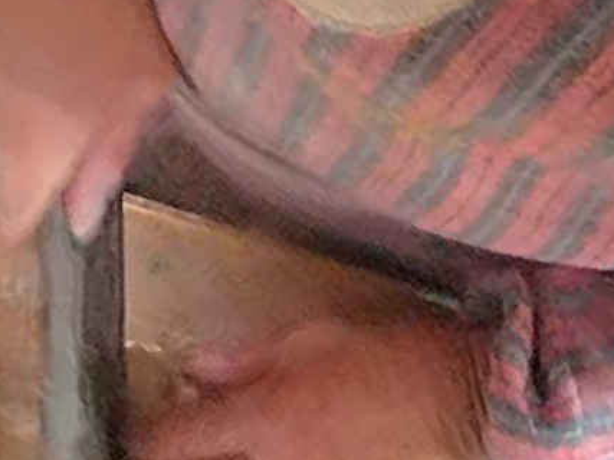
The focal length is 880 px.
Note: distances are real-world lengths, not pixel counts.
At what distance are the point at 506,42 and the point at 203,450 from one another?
0.19 metres

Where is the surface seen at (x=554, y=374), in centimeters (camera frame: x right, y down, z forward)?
(7.4, 4.3, 27.0)

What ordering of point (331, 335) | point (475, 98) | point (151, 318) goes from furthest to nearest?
1. point (151, 318)
2. point (331, 335)
3. point (475, 98)

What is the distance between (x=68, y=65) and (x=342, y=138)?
8.2 centimetres

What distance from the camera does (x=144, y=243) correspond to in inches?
14.59

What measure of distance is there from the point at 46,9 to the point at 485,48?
0.13 metres

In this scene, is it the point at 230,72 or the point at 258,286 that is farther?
the point at 258,286

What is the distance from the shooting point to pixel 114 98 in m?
0.26

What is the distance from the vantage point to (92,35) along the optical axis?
24.9 centimetres

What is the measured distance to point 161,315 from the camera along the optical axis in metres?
0.36

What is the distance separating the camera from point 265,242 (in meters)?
0.38

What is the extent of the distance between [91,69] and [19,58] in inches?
0.81

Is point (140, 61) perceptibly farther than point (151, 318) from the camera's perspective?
No

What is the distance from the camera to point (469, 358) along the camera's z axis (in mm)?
307

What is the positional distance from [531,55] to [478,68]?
0.01m

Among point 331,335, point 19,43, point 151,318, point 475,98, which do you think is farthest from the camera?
point 151,318

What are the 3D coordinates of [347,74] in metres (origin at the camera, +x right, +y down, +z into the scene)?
(0.008, -0.033, 0.187)

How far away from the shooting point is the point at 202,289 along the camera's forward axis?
1.213 ft

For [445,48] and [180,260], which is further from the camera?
[180,260]

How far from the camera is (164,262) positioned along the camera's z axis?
0.37 meters

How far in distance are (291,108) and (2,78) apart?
0.08 metres

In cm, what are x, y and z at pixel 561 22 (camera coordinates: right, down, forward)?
(4.4, -3.6, 15.7)

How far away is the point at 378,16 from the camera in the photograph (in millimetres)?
172
